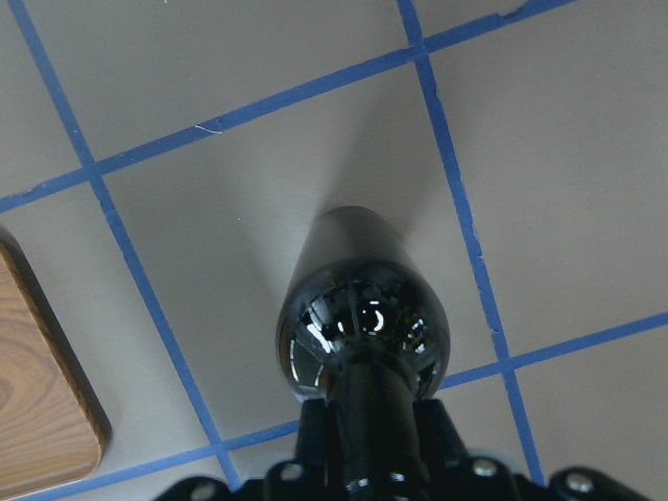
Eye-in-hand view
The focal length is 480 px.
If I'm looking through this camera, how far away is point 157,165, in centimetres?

34 centimetres.

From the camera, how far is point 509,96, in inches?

13 inches.

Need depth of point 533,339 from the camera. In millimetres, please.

365 millimetres.

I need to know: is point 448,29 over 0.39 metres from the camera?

No.

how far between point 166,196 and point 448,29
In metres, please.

0.22 metres.

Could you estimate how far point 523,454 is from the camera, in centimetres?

39 centimetres.

